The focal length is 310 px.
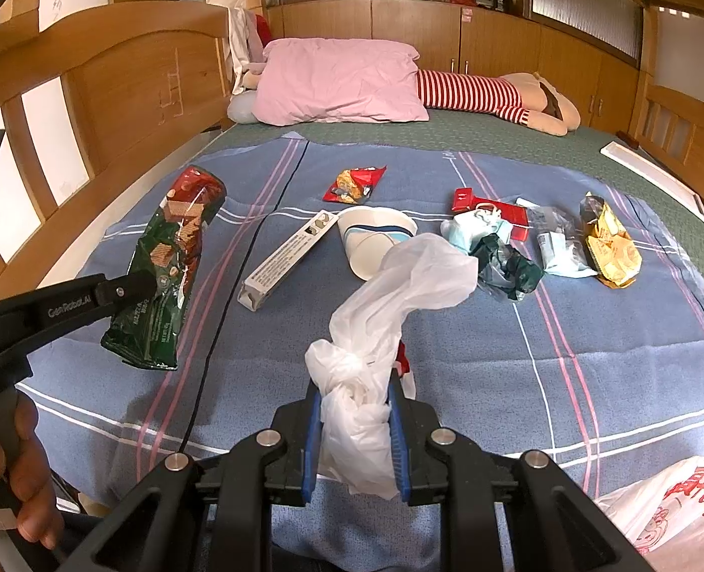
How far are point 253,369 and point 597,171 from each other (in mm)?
906

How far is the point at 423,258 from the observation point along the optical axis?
124mm

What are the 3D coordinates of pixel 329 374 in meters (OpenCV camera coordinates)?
(-0.008, 0.031, 0.105)

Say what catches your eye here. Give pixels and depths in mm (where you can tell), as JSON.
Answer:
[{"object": "gold wrapper", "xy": [610, 249], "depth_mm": 273}, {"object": "tipped paper cup", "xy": [374, 244], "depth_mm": 283}, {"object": "long white carton", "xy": [289, 256], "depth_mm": 286}, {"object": "printed white carrier bag", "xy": [683, 522]}, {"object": "small red snack wrapper", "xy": [354, 183], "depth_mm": 414}, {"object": "thin white plastic bag", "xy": [397, 296], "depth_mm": 117}]

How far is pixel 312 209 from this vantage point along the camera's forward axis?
412 millimetres

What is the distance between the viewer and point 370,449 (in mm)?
91

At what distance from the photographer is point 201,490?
5.9 cm

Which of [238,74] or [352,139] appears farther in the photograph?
[238,74]

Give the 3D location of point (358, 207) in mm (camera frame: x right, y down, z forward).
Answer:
(7, -89, 346)

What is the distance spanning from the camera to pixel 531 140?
0.718m

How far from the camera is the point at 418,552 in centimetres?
13.9

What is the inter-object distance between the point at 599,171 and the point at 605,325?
639 millimetres

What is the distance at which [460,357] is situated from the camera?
24.0cm

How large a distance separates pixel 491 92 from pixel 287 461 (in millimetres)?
1179

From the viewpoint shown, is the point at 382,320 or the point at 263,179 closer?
the point at 382,320

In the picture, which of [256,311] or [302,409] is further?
[256,311]

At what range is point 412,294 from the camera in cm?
11.7

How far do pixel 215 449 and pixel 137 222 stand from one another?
16.92 inches
